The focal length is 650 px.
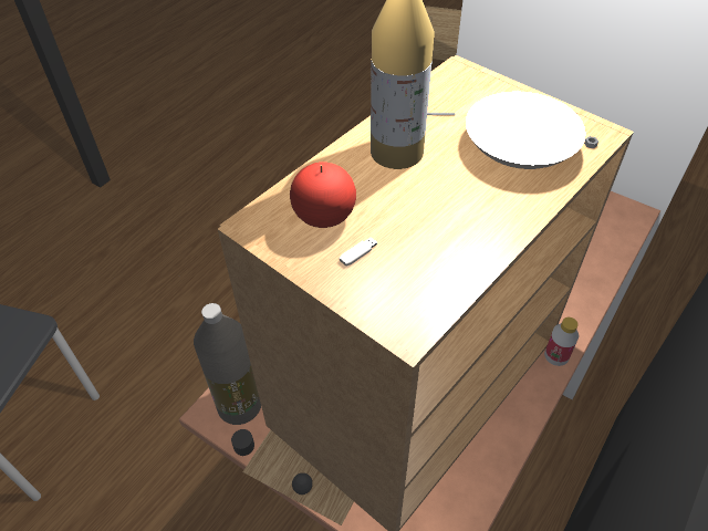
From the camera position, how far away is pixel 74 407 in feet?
7.69

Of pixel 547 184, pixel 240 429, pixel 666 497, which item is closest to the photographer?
pixel 666 497

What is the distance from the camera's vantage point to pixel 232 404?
1.20 meters

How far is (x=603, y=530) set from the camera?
3.747ft

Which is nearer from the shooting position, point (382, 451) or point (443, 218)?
point (443, 218)

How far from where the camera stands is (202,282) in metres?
2.71

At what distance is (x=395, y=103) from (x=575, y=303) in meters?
0.81

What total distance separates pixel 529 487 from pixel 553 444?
18.6cm

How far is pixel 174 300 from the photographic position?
8.708 feet

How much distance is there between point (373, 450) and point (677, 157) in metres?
1.05

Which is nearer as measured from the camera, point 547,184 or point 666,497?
point 666,497

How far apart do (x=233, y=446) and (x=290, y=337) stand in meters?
0.41

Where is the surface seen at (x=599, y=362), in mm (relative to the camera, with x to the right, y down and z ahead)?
(918, 363, 2441)

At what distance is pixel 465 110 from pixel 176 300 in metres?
1.92

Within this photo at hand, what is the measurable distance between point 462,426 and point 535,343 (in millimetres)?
254

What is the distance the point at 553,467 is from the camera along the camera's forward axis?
217.8 centimetres

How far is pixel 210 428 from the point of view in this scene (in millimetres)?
1254

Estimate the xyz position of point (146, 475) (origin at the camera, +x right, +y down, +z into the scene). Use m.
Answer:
(-0.693, 0.701, 2.178)

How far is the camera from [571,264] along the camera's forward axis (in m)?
1.19

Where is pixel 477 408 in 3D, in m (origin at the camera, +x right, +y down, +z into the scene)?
(0.239, 0.277, 1.261)

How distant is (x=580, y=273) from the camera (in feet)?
4.90

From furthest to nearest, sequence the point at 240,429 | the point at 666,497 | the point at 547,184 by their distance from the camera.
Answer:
the point at 240,429 → the point at 547,184 → the point at 666,497
